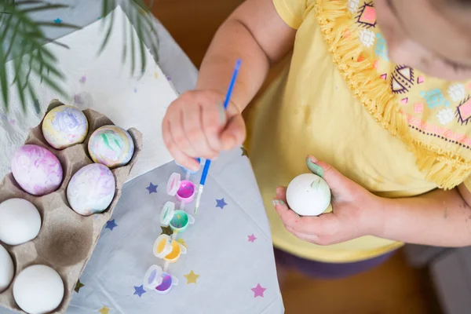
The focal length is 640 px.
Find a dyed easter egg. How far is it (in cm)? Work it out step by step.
Pixel: (91, 189)
Opposite edges: (77, 213), (106, 166)
Size in the image = sqrt((106 - 77)**2 + (213 - 166)**2) = 55 px
Actual size ~ 5.2 cm
Depth = focal length * actual size / size in the image = 640 * 5.2 / 55 = 60.5 cm
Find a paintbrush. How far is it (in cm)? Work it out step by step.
Pixel: (209, 161)
Opposite edges: (195, 213), (239, 59)
Size in the image = sqrt((239 - 195)**2 + (213 - 59)**2) = 160 px
Actual size ~ 15.2 cm
Depth = focal length * actual size / size in the image = 640 * 15.2 / 160 = 60.8 cm
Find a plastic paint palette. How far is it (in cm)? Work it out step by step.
Pixel: (166, 240)
Opposite edges: (158, 292), (188, 171)
Size in the image = sqrt((188 - 158)**2 + (292 - 171)**2) = 125 px
Actual size ~ 12.4 cm
Depth = focal length * actual size / size in the image = 640 * 12.4 / 125 = 63.5 cm
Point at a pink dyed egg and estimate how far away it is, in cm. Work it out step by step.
Pixel: (36, 169)
Opposite edges: (16, 150), (56, 188)
Size in the image = sqrt((56 - 16)**2 + (188 - 150)**2) = 55 px
Actual size ~ 5.2 cm
Depth = focal length * actual size / size in the image = 640 * 5.2 / 55 = 60.5 cm
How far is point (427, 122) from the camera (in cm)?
60.0
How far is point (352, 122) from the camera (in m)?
0.642
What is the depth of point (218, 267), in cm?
63.7
